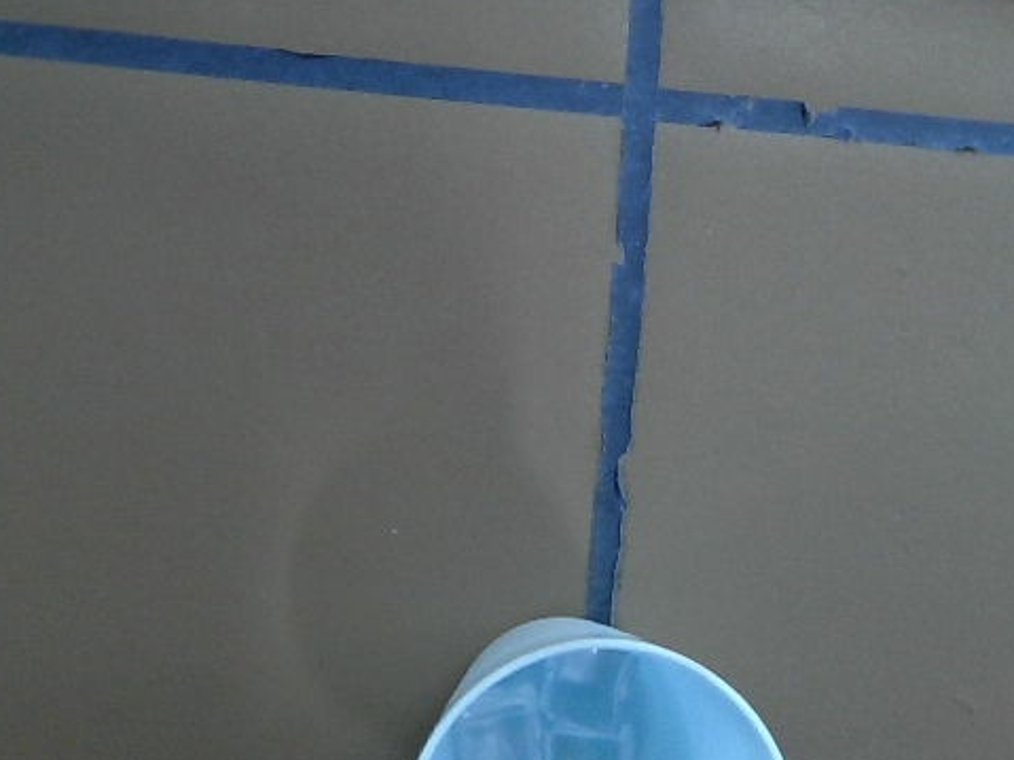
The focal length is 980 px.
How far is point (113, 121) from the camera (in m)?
0.270
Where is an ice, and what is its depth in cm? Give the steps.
Location: (500, 733)
Edges: (458, 748), (542, 738)
Size in the image = √((542 - 458)² + (748 - 738)²) = 85 px
True size ≈ 2.2 cm
Depth = focal length × true size / size in the image = 980 × 2.2 / 85 = 25.4 cm
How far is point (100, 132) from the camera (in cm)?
27.0
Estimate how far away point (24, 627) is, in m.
0.261
